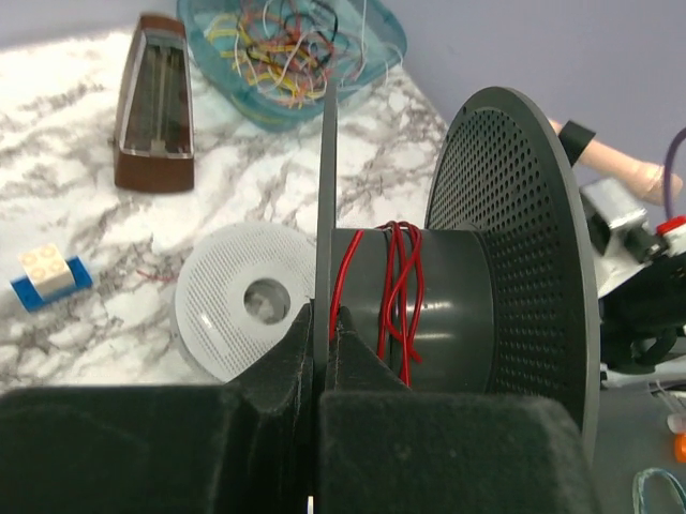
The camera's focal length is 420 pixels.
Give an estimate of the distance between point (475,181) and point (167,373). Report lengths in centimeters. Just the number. 42
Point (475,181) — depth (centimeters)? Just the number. 18
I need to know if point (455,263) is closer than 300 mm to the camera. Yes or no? Yes.
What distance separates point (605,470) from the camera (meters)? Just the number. 0.71
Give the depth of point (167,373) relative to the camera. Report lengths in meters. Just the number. 0.47
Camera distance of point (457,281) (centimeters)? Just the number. 16
